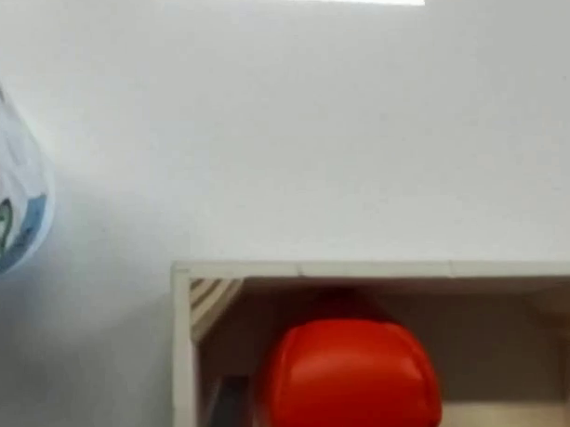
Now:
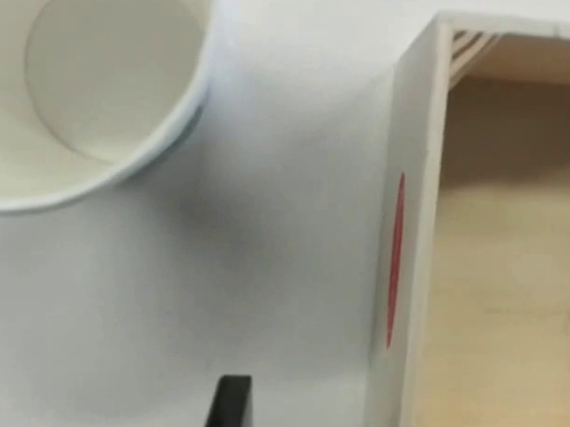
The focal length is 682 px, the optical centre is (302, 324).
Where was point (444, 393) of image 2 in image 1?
out of view
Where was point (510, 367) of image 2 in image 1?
out of view
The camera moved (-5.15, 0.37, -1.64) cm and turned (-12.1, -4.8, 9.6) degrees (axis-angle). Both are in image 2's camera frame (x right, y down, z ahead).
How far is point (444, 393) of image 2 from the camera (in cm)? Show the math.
Match in image 1: out of view, so can't triangulate
Estimated depth ~ 25.5 cm
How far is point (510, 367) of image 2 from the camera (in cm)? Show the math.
Match in image 1: out of view, so can't triangulate
Estimated depth ~ 25.5 cm
